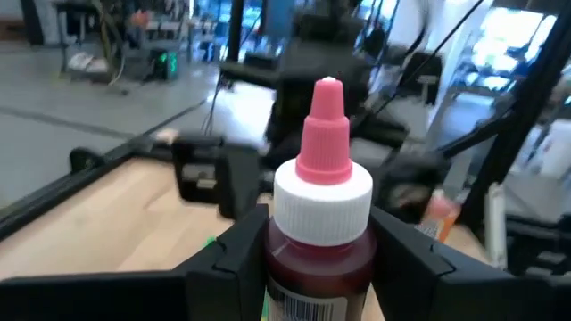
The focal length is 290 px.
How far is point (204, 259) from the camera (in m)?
0.064
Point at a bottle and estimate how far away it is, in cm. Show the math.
Pixel: (319, 243)
Edges: (274, 199), (370, 199)
Size in pixels = 370 - 274 = 96 px
Physical size ≈ 2.5 cm
Depth = focal length * physical size / size in pixels = 290 * 2.5 / 96 = 7.6 cm
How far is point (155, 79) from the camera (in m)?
4.396
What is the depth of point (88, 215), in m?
0.437
